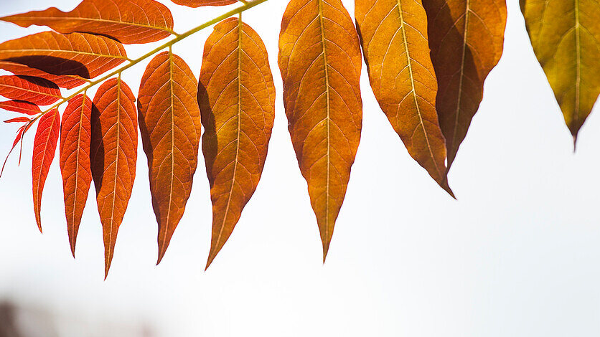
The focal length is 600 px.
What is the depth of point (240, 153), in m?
0.194
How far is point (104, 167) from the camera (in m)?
0.213
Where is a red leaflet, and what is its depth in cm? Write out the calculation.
Pixel: (113, 156)
Edges: (106, 276), (115, 79)
Apparent size = √((115 − 106)² + (276 − 79)²) = 197 px
Actual size ≈ 7.1 cm
Depth = focal length × actual size ÷ apparent size = 600 × 7.1 ÷ 197 = 21.6 cm
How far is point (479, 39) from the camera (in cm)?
16.7
